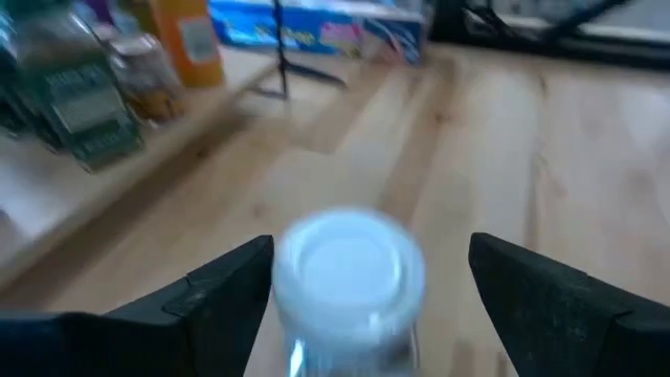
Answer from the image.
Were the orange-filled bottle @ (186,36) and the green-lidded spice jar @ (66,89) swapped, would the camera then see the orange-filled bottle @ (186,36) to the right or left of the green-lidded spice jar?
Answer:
left
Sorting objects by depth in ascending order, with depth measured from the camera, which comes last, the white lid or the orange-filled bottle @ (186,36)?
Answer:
the orange-filled bottle
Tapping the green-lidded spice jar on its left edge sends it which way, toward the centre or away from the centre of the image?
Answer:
toward the centre
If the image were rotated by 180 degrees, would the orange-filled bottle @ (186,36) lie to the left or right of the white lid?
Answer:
right
